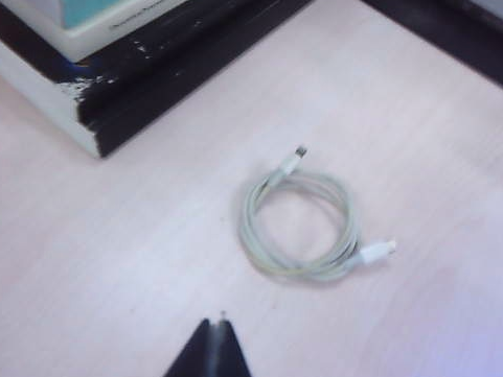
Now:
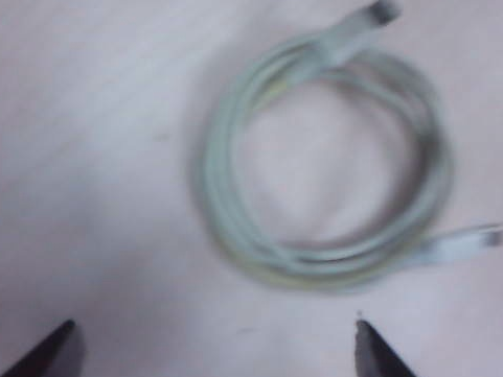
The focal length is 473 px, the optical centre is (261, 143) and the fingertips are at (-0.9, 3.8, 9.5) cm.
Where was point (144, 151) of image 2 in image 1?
[215, 225]
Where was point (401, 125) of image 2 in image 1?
[332, 205]
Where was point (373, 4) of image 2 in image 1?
[297, 149]
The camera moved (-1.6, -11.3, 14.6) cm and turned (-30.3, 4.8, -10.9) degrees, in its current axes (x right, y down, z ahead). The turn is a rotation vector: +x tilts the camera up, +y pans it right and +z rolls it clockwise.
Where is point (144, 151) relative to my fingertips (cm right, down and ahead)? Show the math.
Match in image 1: (215, 225)
Lens distortion: small
Corrected for the turn = (215, 225) rotated by (30.3, -4.8, 10.9) degrees = (180, -48)
Disparity in y = -48 - 151 = -199 px
Pixels from centre = -48 - 143 = -191 px
Depth = (focal length * move down - pixels from centre * move ahead) / disparity = (473 * (-11.3) - (-191) * 14.6) / (-199) = (-5344.9 - (-2788.6)) / (-199) = -2556.3 / (-199) = 12.8 cm
Right of the camera = (x - centre x) * depth / focal length = (144 - 261) * 12.8 / 473 = -3.2 cm
Down from the camera = (y - centre y) * depth / focal length = (151 - 143) * 12.8 / 473 = 0.2 cm
From the fingertips = (right, down, depth) - fingertips = (-3.2, 0.2, 12.8) - (-0.9, 3.8, 9.5) = (-2.3, -3.6, 3.3) cm
Between the fingers? no
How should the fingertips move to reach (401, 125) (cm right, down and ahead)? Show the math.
Match in image 1: (332, 205)
Lens distortion: small
Corrected for the turn = (332, 205) rotated by (30.3, -4.8, 10.9) degrees = (306, -44)
Disparity in y = -44 - 125 = -169 px
Pixels from centre = -44 - 143 = -187 px
Depth = (focal length * move down - pixels from centre * move ahead) / disparity = (473 * (-11.3) - (-187) * 14.6) / (-169) = (-5344.9 - (-2730.2)) / (-169) = -2614.7 / (-169) = 15.5 cm
Right of the camera = (x - centre x) * depth / focal length = (401 - 261) * 15.5 / 473 = 4.6 cm
Down from the camera = (y - centre y) * depth / focal length = (125 - 143) * 15.5 / 473 = -0.6 cm
From the fingertips = (right, down, depth) - fingertips = (4.6, -0.6, 15.5) - (-0.9, 3.8, 9.5) = (5.5, -4.4, 6.0) cm
Between the fingers? no
